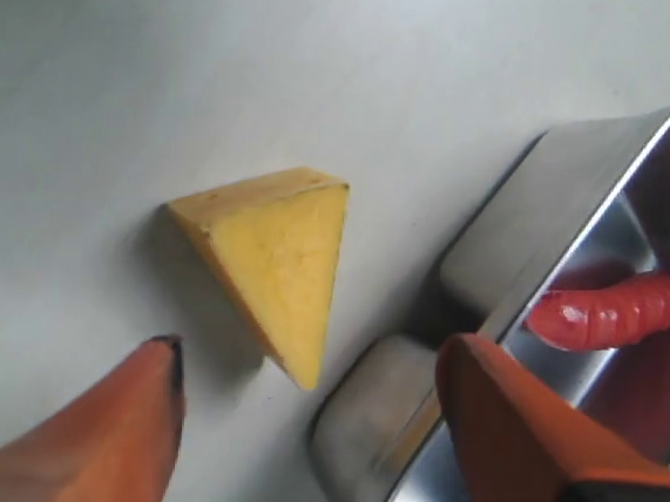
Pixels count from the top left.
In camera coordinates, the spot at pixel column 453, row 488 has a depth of 26 cm.
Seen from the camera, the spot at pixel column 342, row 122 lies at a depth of 21 cm.
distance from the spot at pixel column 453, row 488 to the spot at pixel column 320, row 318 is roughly 13 cm
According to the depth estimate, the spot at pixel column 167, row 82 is 18 cm from the camera.
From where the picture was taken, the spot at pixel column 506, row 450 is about 9 cm away.
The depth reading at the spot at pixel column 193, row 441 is 21 cm.
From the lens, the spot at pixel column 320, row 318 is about 18 cm away.
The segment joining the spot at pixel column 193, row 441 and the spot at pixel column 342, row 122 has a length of 12 cm.
